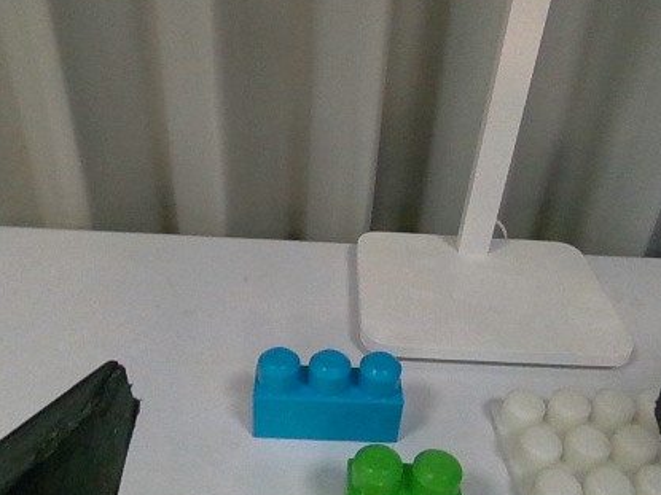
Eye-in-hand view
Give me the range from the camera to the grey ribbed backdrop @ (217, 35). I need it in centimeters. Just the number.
59.1
